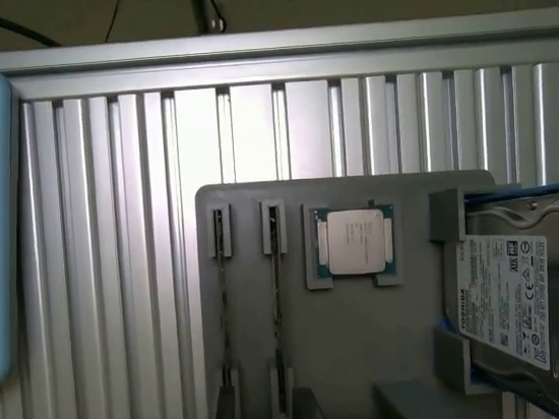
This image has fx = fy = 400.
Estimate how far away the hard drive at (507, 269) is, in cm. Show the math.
Physical size ≈ 10.8 cm
Endpoints: (507, 190), (507, 390)
Size in pixels = 390 − 190 = 200 px
Depth = focal length × physical size / size in pixels = 400 × 10.8 / 200 = 21.6 cm
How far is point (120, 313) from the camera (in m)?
0.290
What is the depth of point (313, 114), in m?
0.283
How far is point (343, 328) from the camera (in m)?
0.279
